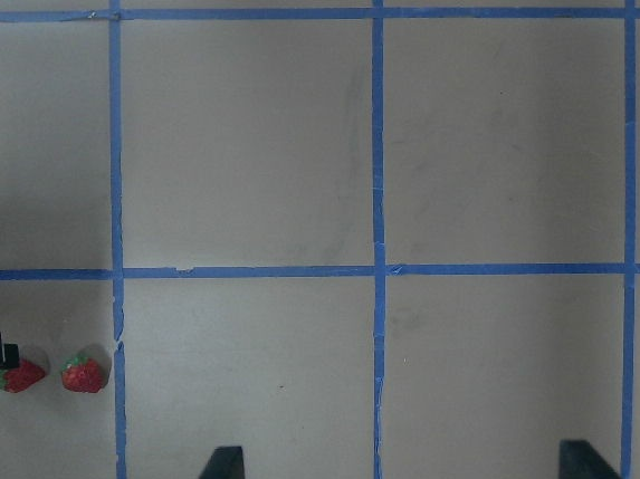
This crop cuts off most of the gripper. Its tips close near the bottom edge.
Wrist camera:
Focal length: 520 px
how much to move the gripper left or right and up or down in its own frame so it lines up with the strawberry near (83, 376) Left by 26.3 cm and down by 7.0 cm.
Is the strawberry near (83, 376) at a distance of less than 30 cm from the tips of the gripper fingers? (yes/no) No.
